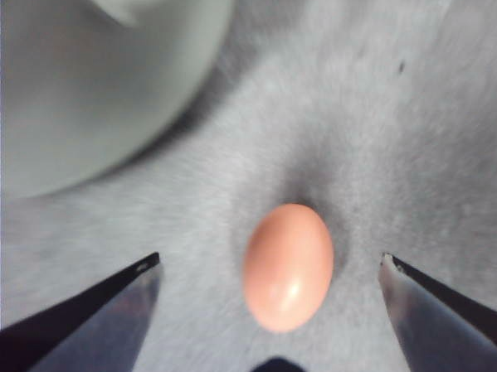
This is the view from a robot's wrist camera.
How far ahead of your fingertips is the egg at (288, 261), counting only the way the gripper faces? 2.3 centimetres.
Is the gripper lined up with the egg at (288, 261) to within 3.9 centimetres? Yep.
